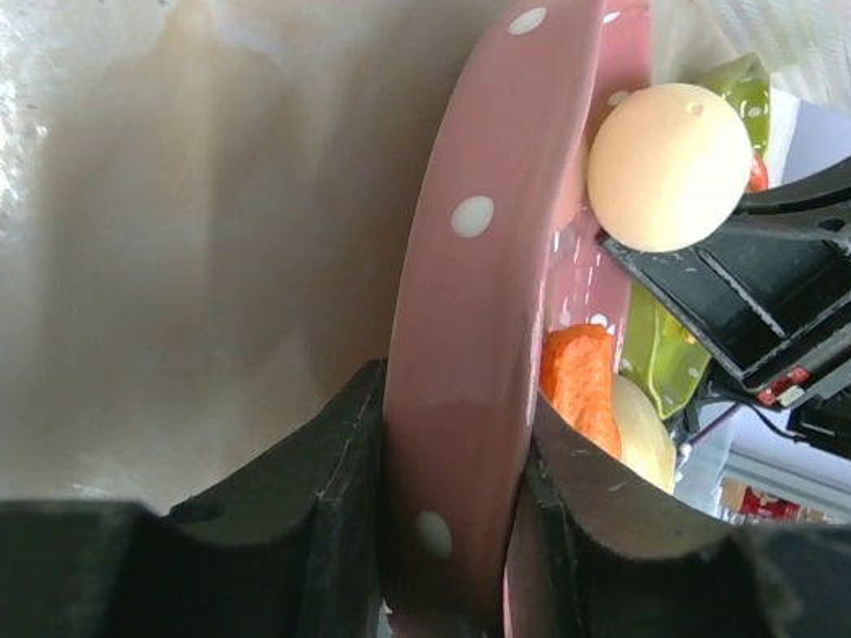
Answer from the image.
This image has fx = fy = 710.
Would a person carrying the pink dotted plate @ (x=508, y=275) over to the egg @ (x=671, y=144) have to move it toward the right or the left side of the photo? right
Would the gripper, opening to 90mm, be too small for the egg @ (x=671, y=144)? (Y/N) N
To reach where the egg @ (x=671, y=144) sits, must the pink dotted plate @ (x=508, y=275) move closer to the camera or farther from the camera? farther
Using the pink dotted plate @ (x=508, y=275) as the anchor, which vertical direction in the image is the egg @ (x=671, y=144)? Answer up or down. up
